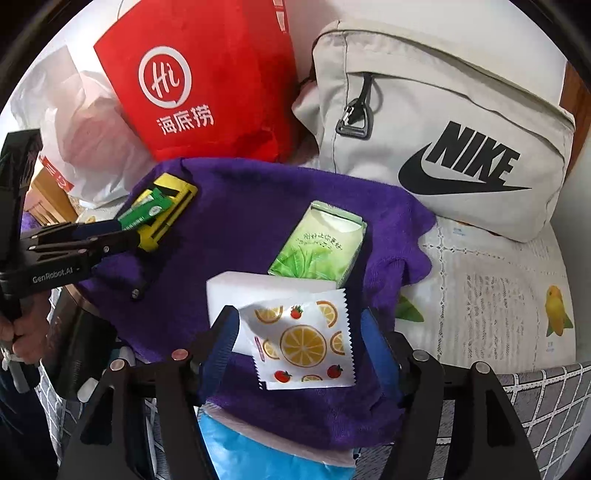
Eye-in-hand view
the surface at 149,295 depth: 19.2 cm
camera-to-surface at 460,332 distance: 14.5 cm
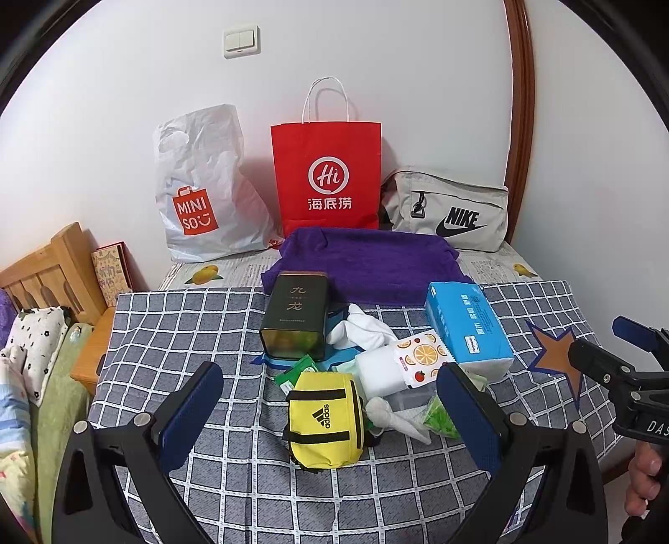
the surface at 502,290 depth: 42.5 cm
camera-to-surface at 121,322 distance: 37.2 cm
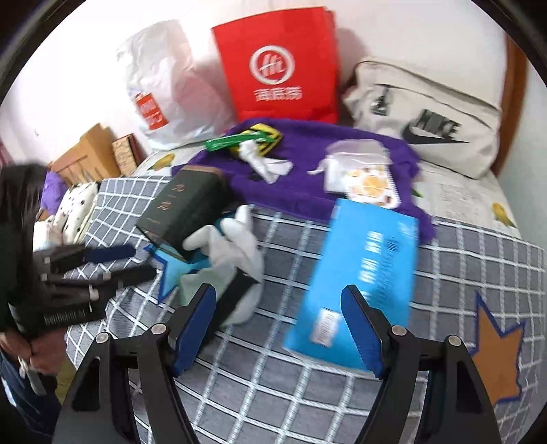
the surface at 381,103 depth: 29.5 cm
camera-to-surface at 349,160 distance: 24.6 cm
